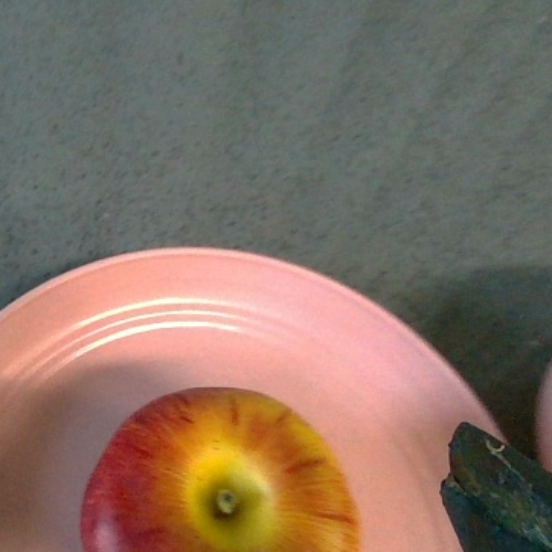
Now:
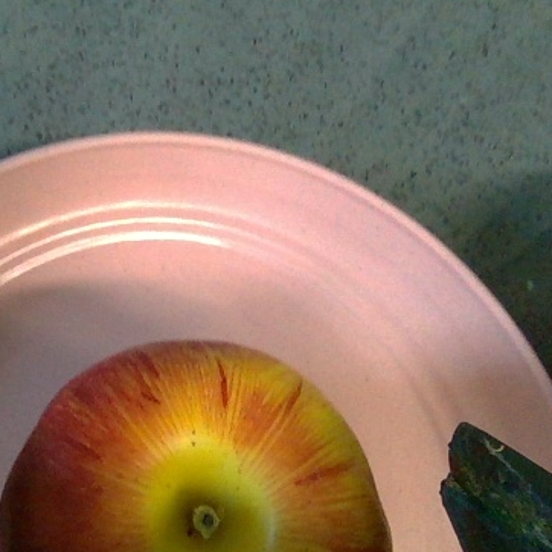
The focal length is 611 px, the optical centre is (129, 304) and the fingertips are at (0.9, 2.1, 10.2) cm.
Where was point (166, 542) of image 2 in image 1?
[201, 512]
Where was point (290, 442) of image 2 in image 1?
[281, 445]
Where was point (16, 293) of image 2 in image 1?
[80, 367]
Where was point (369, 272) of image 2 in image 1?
[347, 346]
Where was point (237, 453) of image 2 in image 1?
[245, 453]
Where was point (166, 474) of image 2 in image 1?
[198, 468]
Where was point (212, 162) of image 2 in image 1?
[224, 268]
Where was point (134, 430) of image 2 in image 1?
[176, 440]
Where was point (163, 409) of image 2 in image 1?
[195, 426]
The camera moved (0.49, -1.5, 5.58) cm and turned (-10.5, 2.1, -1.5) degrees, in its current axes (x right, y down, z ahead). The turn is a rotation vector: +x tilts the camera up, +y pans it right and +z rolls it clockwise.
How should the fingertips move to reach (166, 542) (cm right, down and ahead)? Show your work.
In image 1: (201, 512)
Lens distortion: small
Corrected for the turn = (201, 512) rotated by (10.5, -2.1, 1.5) degrees = (172, 394)
Disparity in y = 394 - 542 = -148 px
Pixels from centre = 394 - 304 = 90 px
Depth = (focal length · move down - pixels from centre · move ahead) / disparity = (611 · (-1.5) - 90 · 5.58) / (-148) = (-916.5 - 502.2) / (-148) = -1418.7 / (-148) = 9.6 cm
Right of the camera = (x - centre x) · depth / focal length = (166 - 129) · 9.6 / 611 = 0.6 cm
Down from the camera = (y - centre y) · depth / focal length = (542 - 304) · 9.6 / 611 = 3.7 cm
Offset = (right, down, depth) - fingertips = (0.6, 3.7, 9.6) - (0.9, 2.1, 10.2) = (-0.3, 1.6, -0.6) cm
Between the fingers? maybe
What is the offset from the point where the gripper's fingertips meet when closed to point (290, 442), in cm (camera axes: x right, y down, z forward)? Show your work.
In image 1: (281, 445)
Lens distortion: small
Corrected for the turn = (281, 445) rotated by (10.5, -2.1, 1.5) degrees = (252, 333)
Disparity in y = 333 - 442 = -109 px
Pixels from centre = 333 - 304 = 29 px
Depth = (focal length · move down - pixels from centre · move ahead) / disparity = (611 · (-1.5) - 29 · 5.58) / (-109) = (-916.5 - 161.82) / (-109) = -1078.32 / (-109) = 9.9 cm
Right of the camera = (x - centre x) · depth / focal length = (290 - 129) · 9.9 / 611 = 2.6 cm
Down from the camera = (y - centre y) · depth / focal length = (442 - 304) · 9.9 / 611 = 2.2 cm
Offset = (right, down, depth) - fingertips = (2.6, 2.2, 9.9) - (0.9, 2.1, 10.2) = (1.7, 0.1, -0.3) cm
Between the fingers? yes
